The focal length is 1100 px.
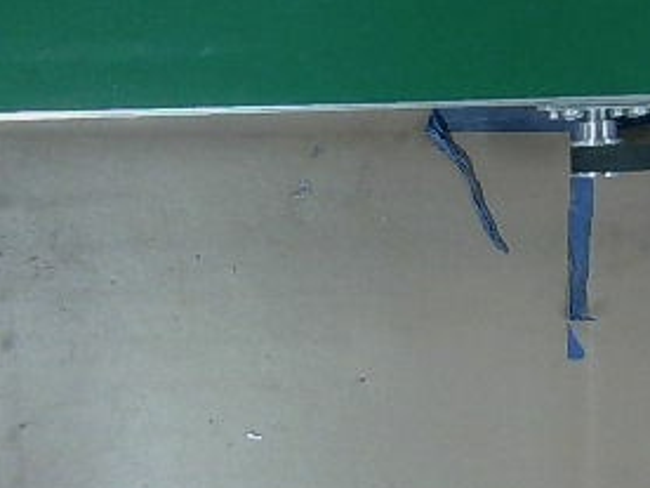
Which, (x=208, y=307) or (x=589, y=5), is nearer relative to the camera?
(x=589, y=5)

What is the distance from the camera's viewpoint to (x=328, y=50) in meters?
0.395

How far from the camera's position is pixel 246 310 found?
0.476 m

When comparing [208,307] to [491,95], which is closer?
[491,95]

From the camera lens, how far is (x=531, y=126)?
0.453 meters

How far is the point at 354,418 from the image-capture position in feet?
1.548

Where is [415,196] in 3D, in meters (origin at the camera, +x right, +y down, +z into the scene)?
(0.038, -0.020, 0.462)

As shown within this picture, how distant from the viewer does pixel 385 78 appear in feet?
1.285

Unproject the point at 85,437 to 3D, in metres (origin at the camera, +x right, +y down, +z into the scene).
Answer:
(-0.102, 0.084, 0.489)

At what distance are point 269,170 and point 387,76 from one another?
9.5 centimetres

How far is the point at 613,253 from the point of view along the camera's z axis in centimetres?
45.2

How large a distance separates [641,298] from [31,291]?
0.848 feet

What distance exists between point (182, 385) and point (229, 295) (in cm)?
4.4

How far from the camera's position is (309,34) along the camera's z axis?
396 millimetres

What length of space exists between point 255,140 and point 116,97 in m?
0.079

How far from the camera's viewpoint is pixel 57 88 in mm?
408

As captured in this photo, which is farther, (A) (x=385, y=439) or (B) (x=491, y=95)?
(A) (x=385, y=439)

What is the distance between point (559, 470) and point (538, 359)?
0.050 metres

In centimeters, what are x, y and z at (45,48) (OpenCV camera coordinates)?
(-9.6, -6.8, 40.9)

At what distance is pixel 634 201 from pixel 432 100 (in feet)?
0.373

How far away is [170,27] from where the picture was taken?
40.3cm
